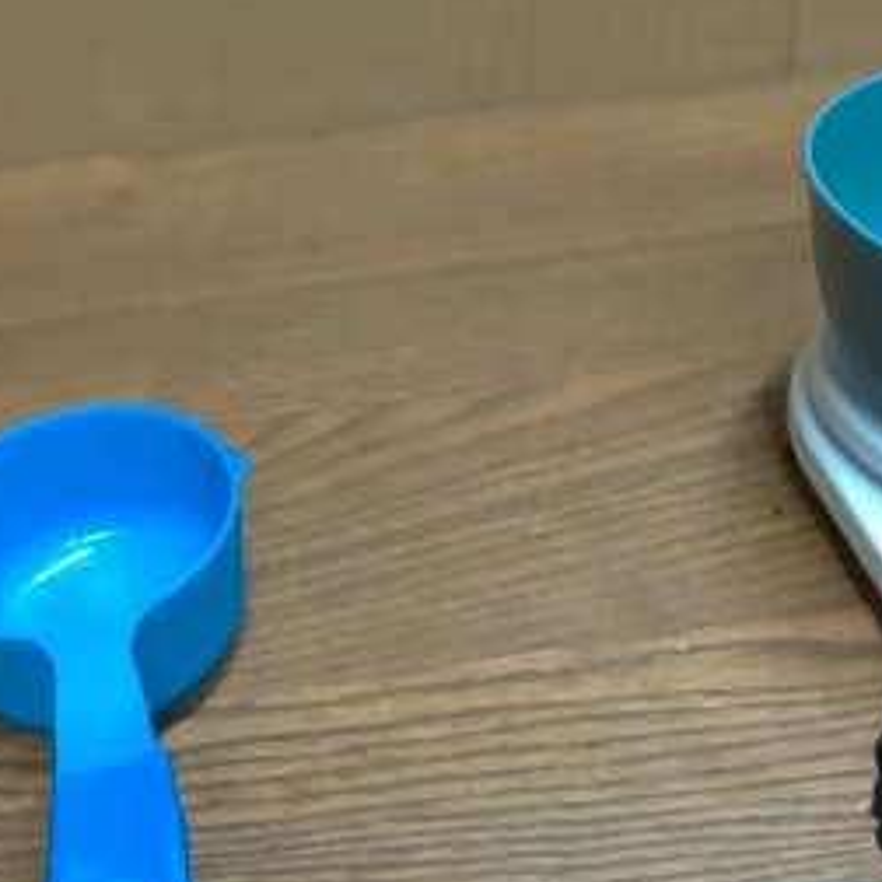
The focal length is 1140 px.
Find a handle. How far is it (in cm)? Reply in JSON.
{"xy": [113, 831], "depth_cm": 21.3}
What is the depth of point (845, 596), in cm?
30.9
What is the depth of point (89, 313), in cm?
46.6
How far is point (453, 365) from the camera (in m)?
0.418
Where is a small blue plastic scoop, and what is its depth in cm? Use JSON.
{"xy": [68, 551], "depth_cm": 33.1}
